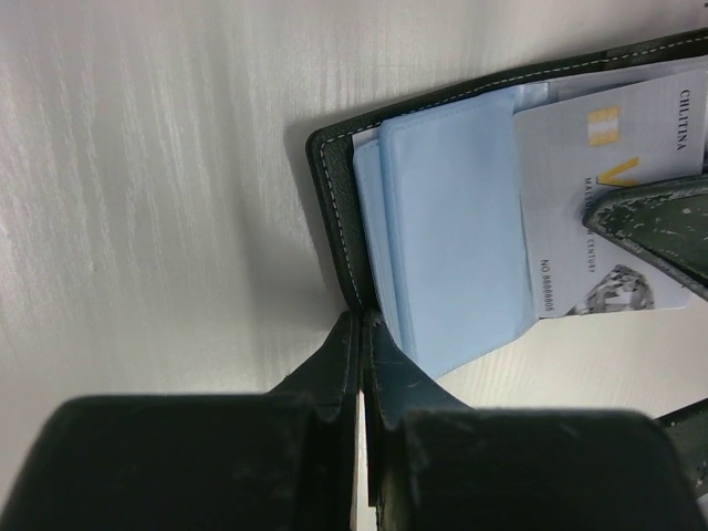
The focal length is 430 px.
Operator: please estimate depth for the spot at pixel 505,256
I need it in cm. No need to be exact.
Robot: 15 cm
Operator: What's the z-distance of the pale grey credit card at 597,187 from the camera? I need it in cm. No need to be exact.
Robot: 14 cm
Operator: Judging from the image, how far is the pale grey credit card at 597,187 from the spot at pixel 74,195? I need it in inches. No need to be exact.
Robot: 6 in
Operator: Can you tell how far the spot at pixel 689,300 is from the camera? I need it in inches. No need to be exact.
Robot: 6 in
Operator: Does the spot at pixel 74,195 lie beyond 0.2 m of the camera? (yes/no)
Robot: no
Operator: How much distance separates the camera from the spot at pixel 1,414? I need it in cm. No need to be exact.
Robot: 12 cm
